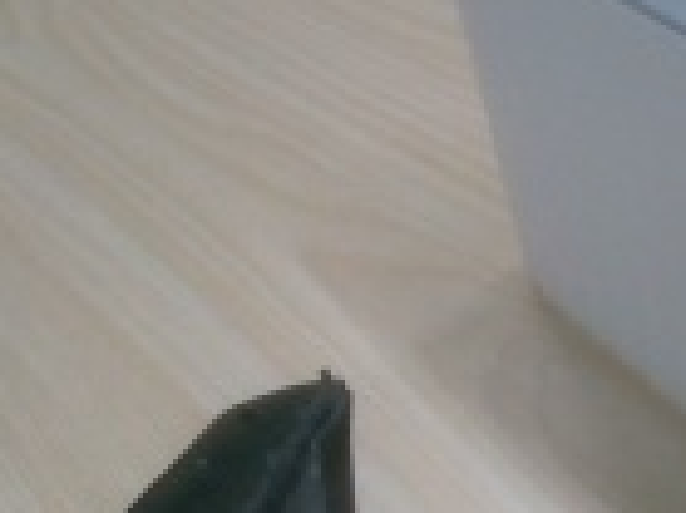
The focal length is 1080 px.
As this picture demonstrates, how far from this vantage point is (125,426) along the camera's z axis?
0.292 metres

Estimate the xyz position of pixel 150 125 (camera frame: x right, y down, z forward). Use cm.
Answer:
(-6.2, -4.3, 39.4)

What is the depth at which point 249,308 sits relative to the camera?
1.027 feet

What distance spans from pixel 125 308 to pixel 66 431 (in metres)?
0.044

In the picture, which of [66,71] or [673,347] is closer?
[673,347]

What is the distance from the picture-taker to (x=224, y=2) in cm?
44.7

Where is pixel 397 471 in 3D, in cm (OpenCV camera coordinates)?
(1.3, 5.1, 25.8)

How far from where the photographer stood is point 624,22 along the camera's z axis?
17.4cm

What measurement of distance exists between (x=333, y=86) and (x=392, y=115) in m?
0.031

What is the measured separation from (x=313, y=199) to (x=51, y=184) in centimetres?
9.2

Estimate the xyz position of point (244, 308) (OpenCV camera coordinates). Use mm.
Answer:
(-26, 15, 314)

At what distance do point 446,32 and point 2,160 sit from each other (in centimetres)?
15.6

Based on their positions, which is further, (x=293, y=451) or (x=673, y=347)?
(x=673, y=347)

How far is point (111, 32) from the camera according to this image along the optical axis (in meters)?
0.449

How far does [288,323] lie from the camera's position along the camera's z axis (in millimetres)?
305

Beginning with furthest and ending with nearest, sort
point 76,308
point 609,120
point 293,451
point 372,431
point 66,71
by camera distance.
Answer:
point 66,71, point 76,308, point 372,431, point 609,120, point 293,451

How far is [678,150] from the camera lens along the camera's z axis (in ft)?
0.592

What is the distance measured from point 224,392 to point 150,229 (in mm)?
77

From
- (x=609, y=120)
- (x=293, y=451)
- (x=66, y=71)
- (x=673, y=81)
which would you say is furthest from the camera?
(x=66, y=71)

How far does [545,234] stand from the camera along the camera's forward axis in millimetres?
257

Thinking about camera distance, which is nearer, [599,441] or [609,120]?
[609,120]

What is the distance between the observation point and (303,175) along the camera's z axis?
35.2cm

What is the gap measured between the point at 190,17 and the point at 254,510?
15.15 inches
